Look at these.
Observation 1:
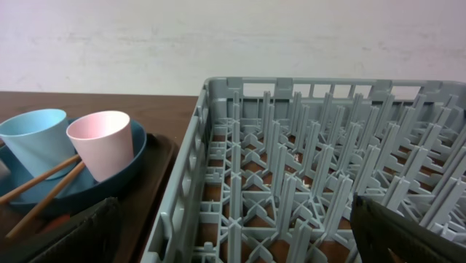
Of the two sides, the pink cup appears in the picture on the left.
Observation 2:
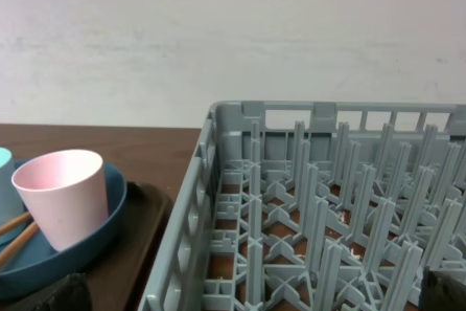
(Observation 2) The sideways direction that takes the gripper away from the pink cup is right.
